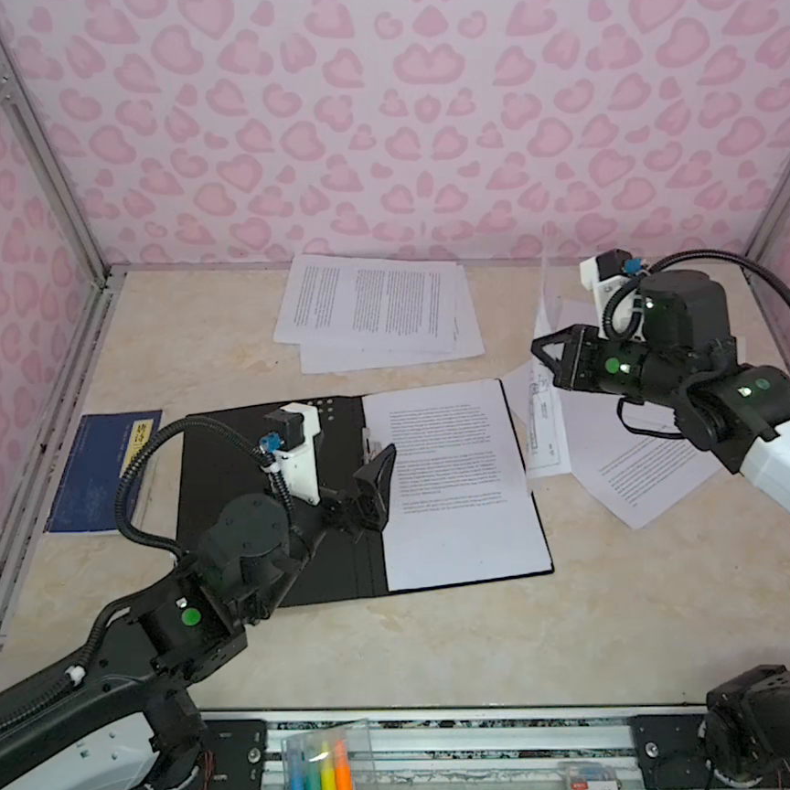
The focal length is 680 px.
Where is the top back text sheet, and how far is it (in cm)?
(325, 302), 118.0 cm
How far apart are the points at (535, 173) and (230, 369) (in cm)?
59.1
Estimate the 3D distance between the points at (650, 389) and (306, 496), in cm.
33.8
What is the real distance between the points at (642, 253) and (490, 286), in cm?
30.4
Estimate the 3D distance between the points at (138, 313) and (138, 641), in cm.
73.6
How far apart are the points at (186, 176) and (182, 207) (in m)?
0.07
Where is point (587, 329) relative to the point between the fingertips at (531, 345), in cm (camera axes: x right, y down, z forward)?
3.3, -1.9, -10.5
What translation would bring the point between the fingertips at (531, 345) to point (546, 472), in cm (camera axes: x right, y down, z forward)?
0.8, 13.6, -3.6
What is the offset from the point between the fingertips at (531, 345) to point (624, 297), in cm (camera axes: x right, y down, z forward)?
6.5, -5.0, -11.7
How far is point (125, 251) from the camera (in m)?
1.25
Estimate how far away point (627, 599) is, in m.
0.86
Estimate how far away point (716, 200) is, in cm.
116.9
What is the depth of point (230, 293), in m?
1.21
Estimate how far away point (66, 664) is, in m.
0.52
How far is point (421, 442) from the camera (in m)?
1.00
